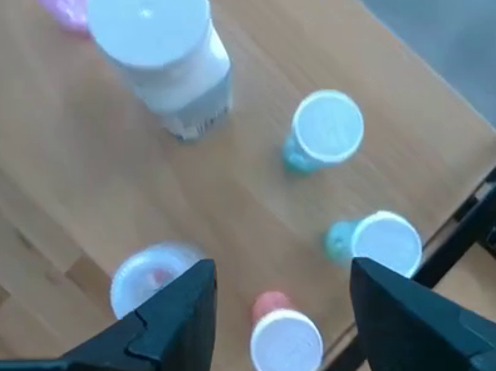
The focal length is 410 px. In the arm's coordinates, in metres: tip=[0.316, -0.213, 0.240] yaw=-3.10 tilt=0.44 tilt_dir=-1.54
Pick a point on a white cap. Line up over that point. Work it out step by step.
White cap: pixel (286, 349)
Spot straight below the gripper: (270, 257)
Error right in the picture ≈ 0.002 m
Error up in the picture ≈ -0.030 m
Picture right, in the arm's axes = (cos(yaw), sin(yaw)) = (cos(-3.10), sin(-3.10)) = (-0.999, -0.042)
Picture up, in the arm's axes = (-sin(yaw), cos(yaw)) = (0.042, -0.999)
Move = error right × picture right + error up × picture up = 0.002 × (-0.999, -0.042) + (-0.030) × (0.042, -0.999) = (-0.003, 0.030) m
New position = tip + move = (0.316, -0.213) + (-0.003, 0.030) = (0.313, -0.183) m
Distance to move = √((-0.003)² + 0.030²) = 0.030 m
Lined up already (within 0.02 m)? 0.030 ≥ 0.02, so no
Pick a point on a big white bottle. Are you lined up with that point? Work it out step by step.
Big white bottle: pixel (150, 23)
Spot straight below the gripper: (270, 257)
Error right in the picture ≈ -0.043 m
Error up in the picture ≈ 0.077 m
Picture right, in the arm's axes = (cos(yaw), sin(yaw)) = (cos(-3.10), sin(-3.10)) = (-0.999, -0.042)
Picture up, in the arm's axes = (-sin(yaw), cos(yaw)) = (0.042, -0.999)
Move = error right × picture right + error up × picture up = -0.043 × (-0.999, -0.042) + 0.077 × (0.042, -0.999) = (0.046, -0.075) m
New position = tip + move = (0.316, -0.213) + (0.046, -0.075) = (0.362, -0.288) m
Distance to move = √(0.046² + (-0.075)²) = 0.088 m
Lined up (within 0.02 m)? 0.088 ≥ 0.02, so no
